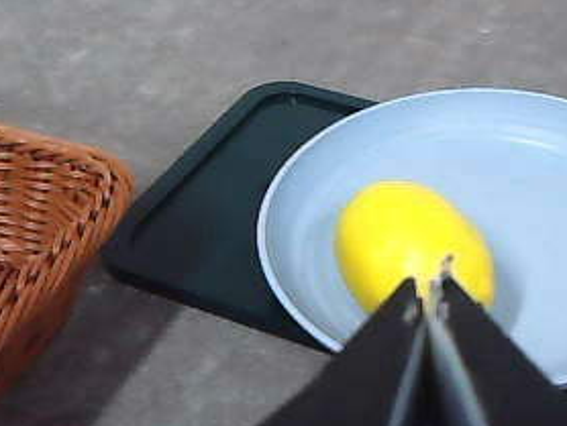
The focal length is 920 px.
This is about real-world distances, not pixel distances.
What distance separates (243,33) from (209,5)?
5.0cm

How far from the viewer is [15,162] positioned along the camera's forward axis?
1.438ft

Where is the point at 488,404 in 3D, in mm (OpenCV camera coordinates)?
(20, 19, 92)

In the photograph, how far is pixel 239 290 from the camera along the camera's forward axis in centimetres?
42.3

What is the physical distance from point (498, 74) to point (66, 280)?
11.30 inches

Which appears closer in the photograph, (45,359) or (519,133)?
(45,359)

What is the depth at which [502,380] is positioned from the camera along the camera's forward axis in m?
0.10

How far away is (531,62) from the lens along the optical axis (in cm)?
54.5

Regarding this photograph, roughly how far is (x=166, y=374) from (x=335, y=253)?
86 millimetres

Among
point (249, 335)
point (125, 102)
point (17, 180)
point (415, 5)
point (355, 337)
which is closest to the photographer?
point (355, 337)

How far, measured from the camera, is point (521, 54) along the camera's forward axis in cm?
55.4

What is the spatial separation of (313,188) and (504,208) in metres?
0.09

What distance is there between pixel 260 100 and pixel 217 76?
0.167 feet

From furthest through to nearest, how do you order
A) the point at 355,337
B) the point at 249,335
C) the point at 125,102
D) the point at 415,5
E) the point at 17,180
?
the point at 415,5, the point at 125,102, the point at 17,180, the point at 249,335, the point at 355,337

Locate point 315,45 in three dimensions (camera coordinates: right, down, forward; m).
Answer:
(0.019, -0.107, 0.586)

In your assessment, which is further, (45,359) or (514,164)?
(514,164)

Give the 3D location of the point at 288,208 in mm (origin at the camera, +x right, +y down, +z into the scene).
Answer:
(2, -2, 431)

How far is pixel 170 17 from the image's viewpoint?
0.63 metres

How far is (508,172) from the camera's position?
17.70 inches

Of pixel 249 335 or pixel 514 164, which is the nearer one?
pixel 249 335

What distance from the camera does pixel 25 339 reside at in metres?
0.38

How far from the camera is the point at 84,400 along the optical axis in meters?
0.40

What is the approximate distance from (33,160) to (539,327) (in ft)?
0.77
